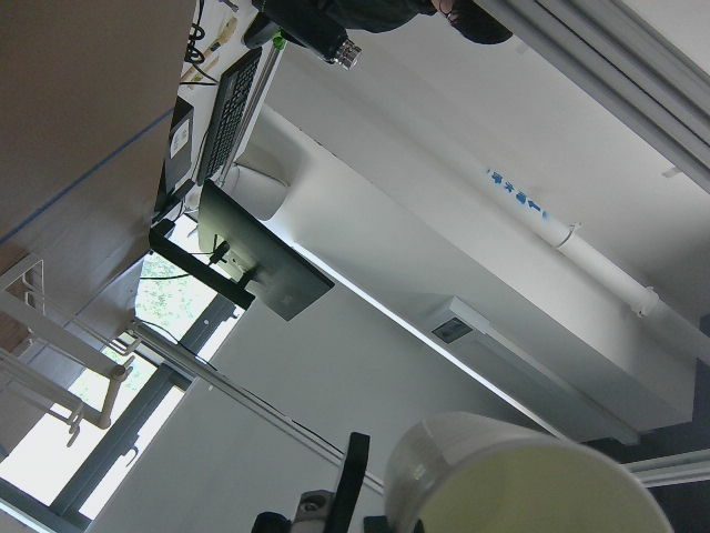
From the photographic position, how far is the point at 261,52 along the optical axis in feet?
3.911

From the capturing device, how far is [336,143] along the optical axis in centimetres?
238.2

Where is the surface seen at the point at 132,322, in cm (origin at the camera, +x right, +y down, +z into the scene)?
(-57.0, 13.6, 131.8)

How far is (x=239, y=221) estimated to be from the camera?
1.012 meters

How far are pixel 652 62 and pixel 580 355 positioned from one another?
8.018ft

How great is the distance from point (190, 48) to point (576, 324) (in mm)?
2296

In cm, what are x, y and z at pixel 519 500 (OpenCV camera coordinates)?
(7.4, 10.4, 23.1)

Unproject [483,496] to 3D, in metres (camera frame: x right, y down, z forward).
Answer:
(0.058, 0.103, 0.233)

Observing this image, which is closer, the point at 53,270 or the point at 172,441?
the point at 53,270

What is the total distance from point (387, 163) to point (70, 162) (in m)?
1.993

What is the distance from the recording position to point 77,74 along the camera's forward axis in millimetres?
466

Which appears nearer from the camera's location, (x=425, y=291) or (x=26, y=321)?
(x=26, y=321)

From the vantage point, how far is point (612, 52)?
404 mm

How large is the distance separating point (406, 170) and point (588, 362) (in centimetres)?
133.4

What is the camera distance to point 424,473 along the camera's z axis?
193 millimetres

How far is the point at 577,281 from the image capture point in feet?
8.616

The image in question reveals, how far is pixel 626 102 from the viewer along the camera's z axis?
1.410ft

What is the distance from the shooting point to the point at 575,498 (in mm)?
220

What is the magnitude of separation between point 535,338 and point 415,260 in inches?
28.99

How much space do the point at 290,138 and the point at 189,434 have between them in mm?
1440

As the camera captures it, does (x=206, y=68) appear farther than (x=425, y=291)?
No

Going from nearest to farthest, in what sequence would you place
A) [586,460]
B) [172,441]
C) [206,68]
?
1. [586,460]
2. [206,68]
3. [172,441]

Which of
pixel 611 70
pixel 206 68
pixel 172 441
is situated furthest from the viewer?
pixel 172 441
